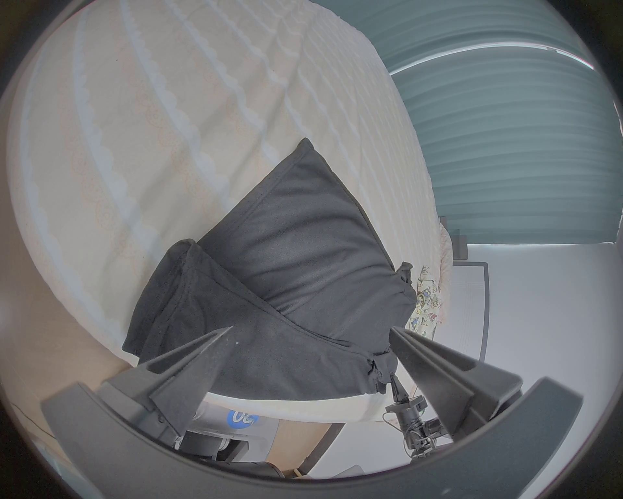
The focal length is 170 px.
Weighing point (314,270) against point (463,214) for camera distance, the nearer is point (314,270).
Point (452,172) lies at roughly 44.2 inches from the camera.
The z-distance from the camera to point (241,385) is 5.6 inches.
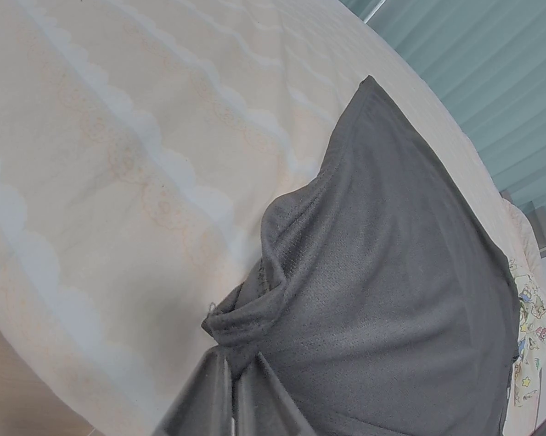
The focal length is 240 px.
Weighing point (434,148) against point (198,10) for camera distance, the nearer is point (198,10).
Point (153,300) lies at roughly 3.3 inches from the camera.
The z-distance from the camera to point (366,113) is 10.5 inches.
